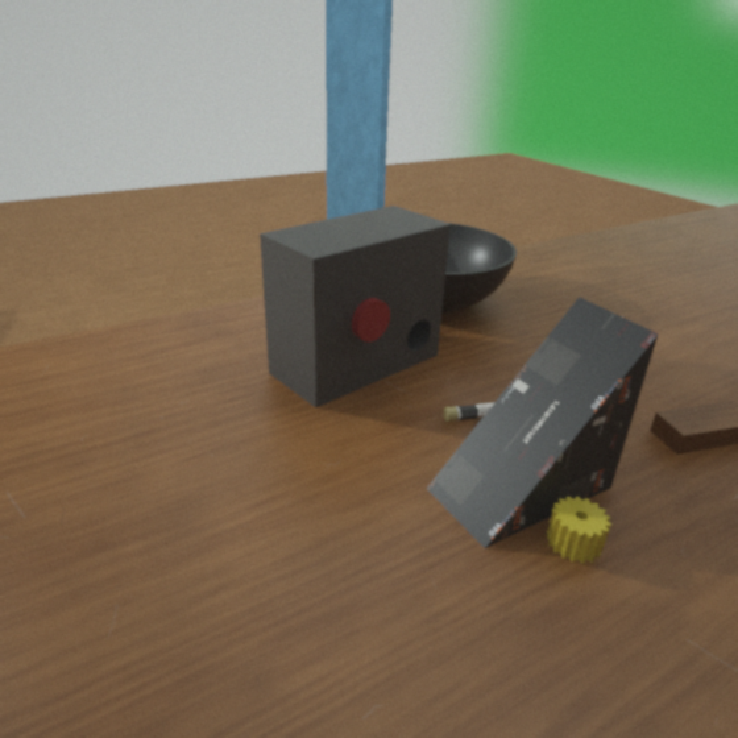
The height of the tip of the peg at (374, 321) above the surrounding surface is 0.7 centimeters.
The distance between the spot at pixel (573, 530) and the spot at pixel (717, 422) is 17.5 centimeters.
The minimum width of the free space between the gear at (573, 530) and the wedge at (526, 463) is 0.6 centimeters.
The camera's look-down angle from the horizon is 30°.
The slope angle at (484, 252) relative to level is 67°.
